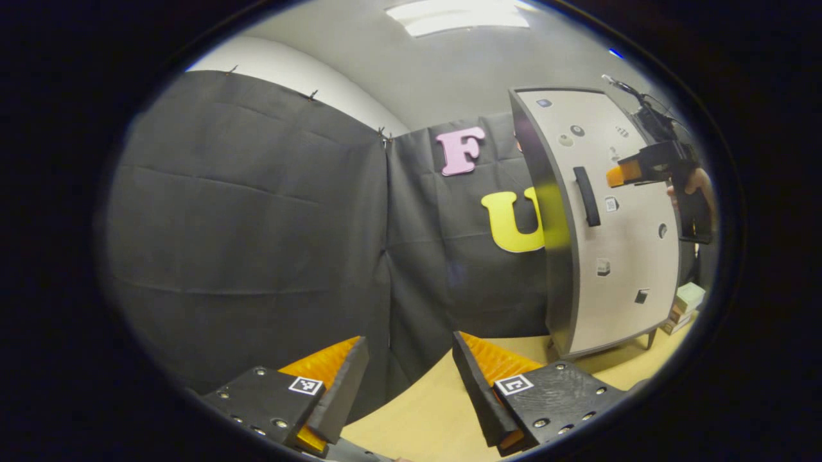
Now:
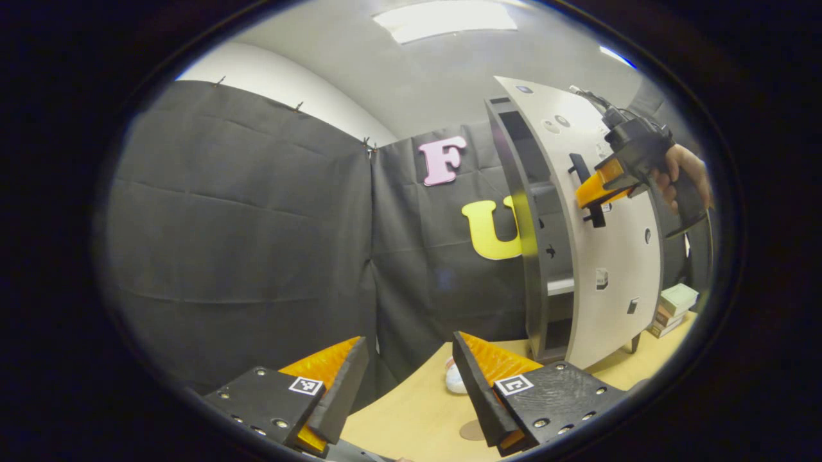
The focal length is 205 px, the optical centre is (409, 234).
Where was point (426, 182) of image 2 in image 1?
[444, 172]
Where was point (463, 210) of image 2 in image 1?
[483, 201]
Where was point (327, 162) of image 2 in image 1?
[341, 150]
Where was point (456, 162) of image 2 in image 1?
[475, 152]
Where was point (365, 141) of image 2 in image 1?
[380, 131]
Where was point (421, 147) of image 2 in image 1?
[439, 137]
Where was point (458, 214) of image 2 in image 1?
[478, 205]
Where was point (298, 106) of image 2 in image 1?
[312, 94]
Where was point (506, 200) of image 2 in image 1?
[527, 192]
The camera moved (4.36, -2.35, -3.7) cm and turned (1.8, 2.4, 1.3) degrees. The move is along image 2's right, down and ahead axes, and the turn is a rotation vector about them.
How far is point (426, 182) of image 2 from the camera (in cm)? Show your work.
Same point in image 1: (444, 172)
Lens distortion: too large to triangulate
Depth ≈ 116.2 cm
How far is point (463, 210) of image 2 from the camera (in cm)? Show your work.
Same point in image 1: (483, 201)
Lens distortion: small
Corrected for the turn = (483, 201) rotated by (-1.8, -2.4, -1.3) degrees = (472, 206)
Shift in x = 472 - 463 = 9 px, too small to triangulate
Depth ≈ 100.6 cm
